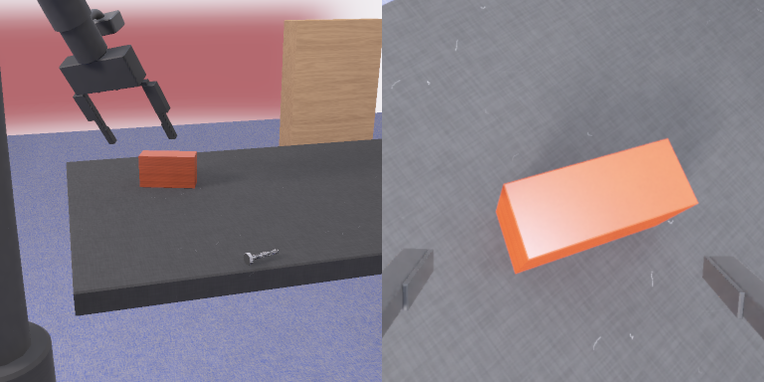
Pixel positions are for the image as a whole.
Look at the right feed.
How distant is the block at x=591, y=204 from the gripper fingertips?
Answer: 49 mm
